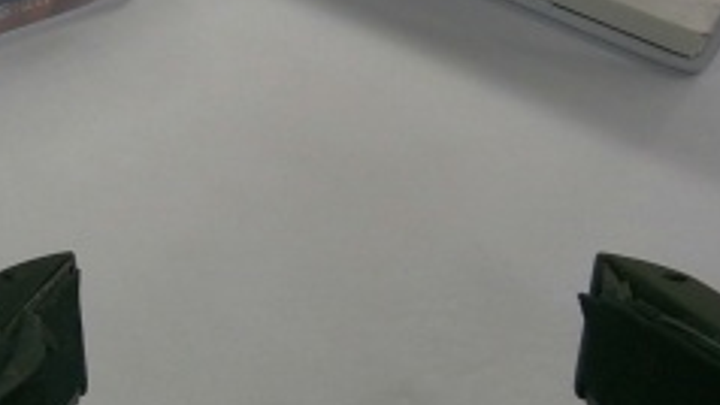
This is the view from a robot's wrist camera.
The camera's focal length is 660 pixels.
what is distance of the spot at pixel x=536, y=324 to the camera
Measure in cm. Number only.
18.3
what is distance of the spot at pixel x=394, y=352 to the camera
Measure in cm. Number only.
17.6
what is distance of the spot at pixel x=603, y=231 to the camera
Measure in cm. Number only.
20.3
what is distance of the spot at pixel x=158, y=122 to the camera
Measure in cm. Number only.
21.9
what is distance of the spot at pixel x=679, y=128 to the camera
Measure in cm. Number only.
23.0
